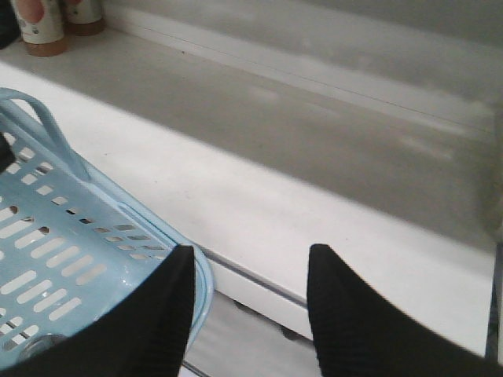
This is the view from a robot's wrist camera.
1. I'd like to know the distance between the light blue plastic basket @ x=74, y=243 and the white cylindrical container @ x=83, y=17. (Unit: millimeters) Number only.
486
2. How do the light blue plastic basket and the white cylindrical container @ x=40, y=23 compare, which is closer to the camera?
light blue plastic basket
